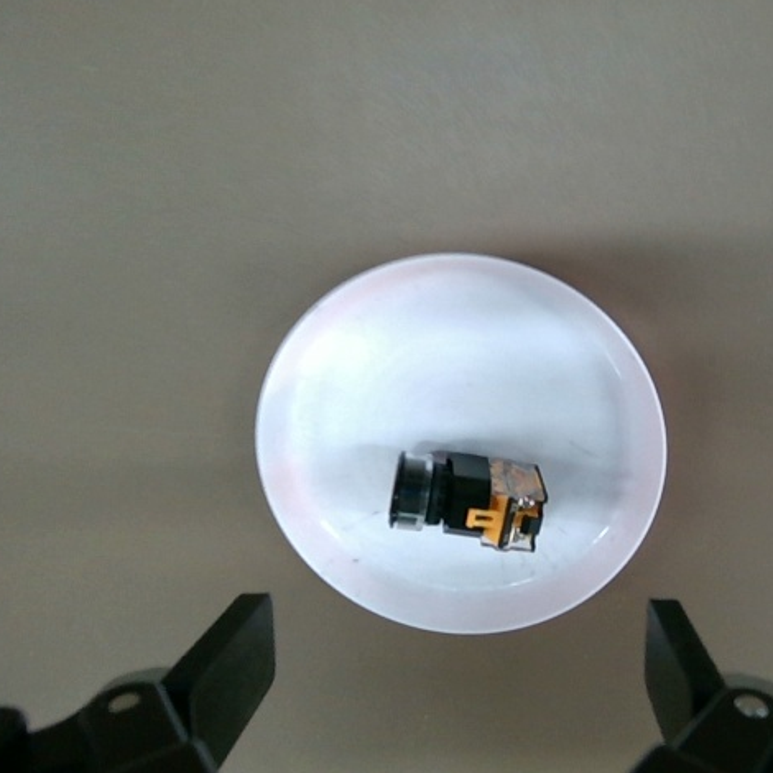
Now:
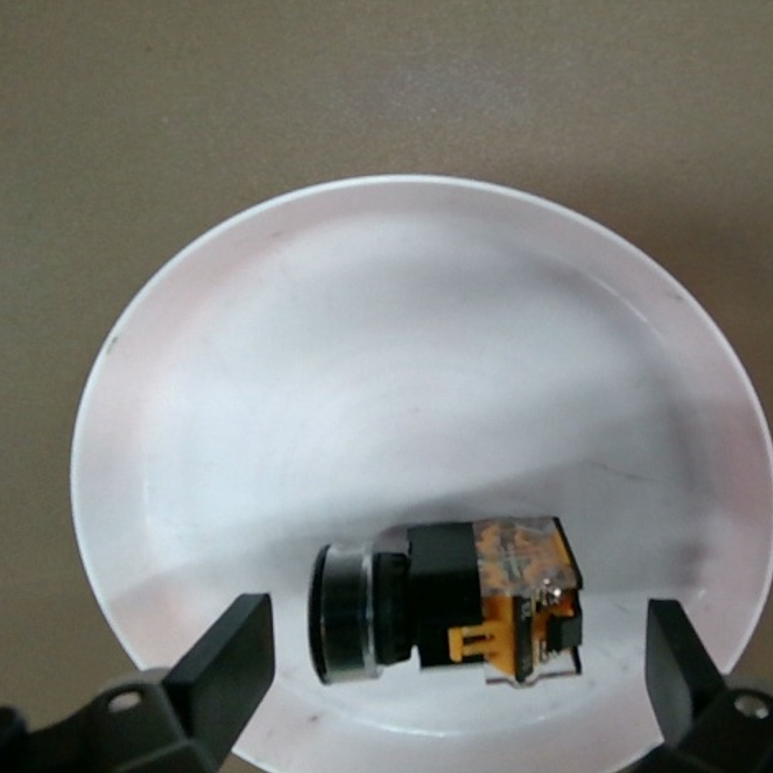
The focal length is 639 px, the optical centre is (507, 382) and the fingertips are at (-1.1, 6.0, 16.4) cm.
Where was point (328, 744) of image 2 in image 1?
[363, 576]
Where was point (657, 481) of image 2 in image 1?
[598, 456]
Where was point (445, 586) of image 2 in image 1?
[471, 485]
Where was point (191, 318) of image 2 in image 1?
[356, 305]
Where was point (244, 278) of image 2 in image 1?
[392, 288]
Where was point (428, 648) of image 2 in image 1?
[455, 518]
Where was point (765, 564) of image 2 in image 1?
[647, 516]
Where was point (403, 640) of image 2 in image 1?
[442, 510]
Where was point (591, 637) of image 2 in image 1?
[543, 532]
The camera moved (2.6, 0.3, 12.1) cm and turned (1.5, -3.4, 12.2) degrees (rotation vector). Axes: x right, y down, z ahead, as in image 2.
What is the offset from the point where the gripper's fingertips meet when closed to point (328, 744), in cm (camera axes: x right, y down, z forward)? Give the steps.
Same point in image 1: (363, 576)
Lens distortion: small
With the camera's turn undone = (363, 576) rotated by (-1.5, 3.4, -12.2) degrees = (447, 614)
Shift in y = 614 - 744 = -130 px
Pixels from centre = 614 - 382 = 232 px
Depth = (focal length * move down - pixels from centre * move ahead) / shift = (639 * 0.3 - 232 * 12.1) / (-130) = (191.7 - 2807.2) / (-130) = -2615.5 / (-130) = 20.1 cm
Right of the camera ≈ -5.7 cm
Down from the camera ≈ 11.5 cm
Offset = (right, down, depth) - fingertips = (-5.7, 11.5, 20.1) - (-1.1, 6.0, 16.4) = (-4.6, 5.5, 3.7) cm
If I closed now, would that point be between the fingertips? no
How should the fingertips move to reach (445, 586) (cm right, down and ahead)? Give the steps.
Same point in image 1: (471, 485)
Lens distortion: small
With the camera's turn undone = (471, 485) rotated by (-1.5, 3.4, -12.2) degrees = (533, 503)
Shift in x = 533 - 445 = 88 px
Pixels from centre = 533 - 507 = 26 px
Depth = (focal length * move right - pixels from centre * move ahead) / shift = (639 * 2.6 - 26 * 12.1) / 88 = (1661.4 - 314.6) / 88 = 1346.8 / 88 = 15.3 cm
Right of the camera = (x - centre x) * depth / focal length = (445 - 507) * 15.3 / 639 = -1.5 cm
Down from the camera = (y - centre y) * depth / focal length = (586 - 382) * 15.3 / 639 = 4.9 cm
Offset = (right, down, depth) - fingertips = (-1.5, 4.9, 15.3) - (-1.1, 6.0, 16.4) = (-0.4, -1.1, -1.1) cm
If I closed now, would that point be between the fingertips? maybe
